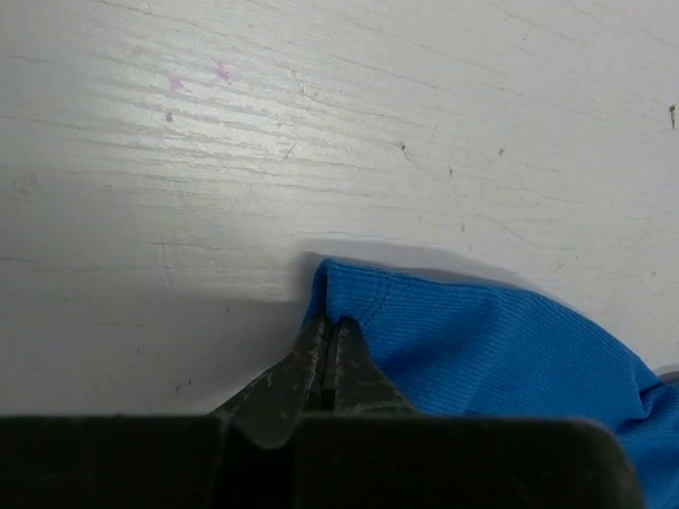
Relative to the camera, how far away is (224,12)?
119 millimetres

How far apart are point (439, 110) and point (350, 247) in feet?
0.15

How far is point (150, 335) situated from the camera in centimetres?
12.9

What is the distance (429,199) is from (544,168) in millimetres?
48

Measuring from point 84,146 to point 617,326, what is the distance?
0.21 m

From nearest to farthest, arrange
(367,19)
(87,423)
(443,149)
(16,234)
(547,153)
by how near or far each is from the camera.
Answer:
(87,423) < (16,234) < (367,19) < (443,149) < (547,153)

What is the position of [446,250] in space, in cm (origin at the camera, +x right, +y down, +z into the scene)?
(3.4, -0.1, 16.6)

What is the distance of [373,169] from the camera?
146 millimetres

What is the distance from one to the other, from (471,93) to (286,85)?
58mm

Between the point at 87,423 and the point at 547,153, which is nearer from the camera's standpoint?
the point at 87,423

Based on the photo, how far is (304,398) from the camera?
0.09 m

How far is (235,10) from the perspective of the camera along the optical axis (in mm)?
120

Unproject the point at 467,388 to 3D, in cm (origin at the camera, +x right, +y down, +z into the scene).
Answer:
(4.1, 4.3, 16.7)

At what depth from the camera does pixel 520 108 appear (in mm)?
165

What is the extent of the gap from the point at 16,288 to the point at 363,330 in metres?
0.09

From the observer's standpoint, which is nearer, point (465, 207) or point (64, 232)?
point (64, 232)

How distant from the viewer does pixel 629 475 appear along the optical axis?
33 mm

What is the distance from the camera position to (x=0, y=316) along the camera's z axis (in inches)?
4.45

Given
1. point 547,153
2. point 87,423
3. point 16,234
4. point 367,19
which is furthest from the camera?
point 547,153

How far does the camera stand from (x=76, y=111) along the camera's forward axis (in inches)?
4.35

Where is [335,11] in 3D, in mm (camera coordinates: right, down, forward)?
(-1, -59, 131)
